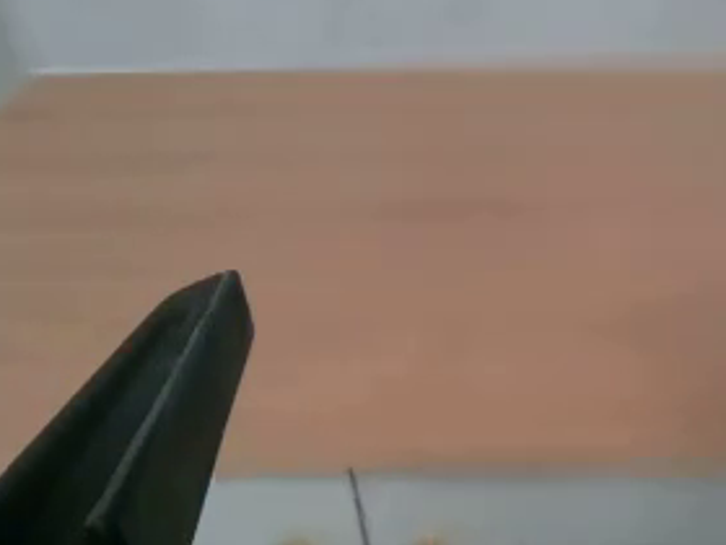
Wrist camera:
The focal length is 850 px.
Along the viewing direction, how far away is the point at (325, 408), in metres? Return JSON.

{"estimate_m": 0.468}

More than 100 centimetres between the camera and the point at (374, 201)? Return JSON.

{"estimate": false}

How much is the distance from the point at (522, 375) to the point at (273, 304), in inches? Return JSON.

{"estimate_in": 6.9}

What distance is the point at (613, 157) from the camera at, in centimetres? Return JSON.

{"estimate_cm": 69.3}

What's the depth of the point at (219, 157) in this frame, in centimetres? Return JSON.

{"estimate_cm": 77.1}

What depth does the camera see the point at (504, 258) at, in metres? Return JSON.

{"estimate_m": 0.578}

